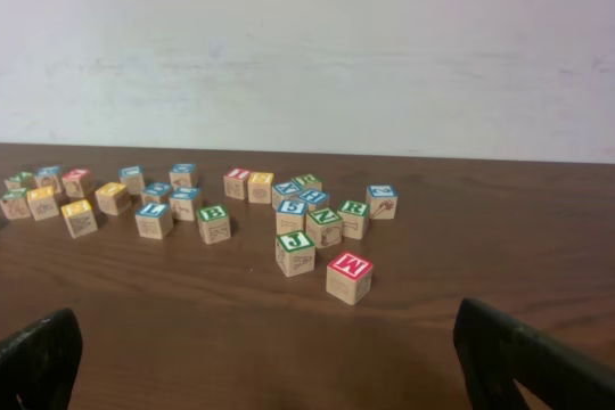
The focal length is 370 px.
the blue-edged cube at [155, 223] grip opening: 39 mm.
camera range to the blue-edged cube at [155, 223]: 412 mm.
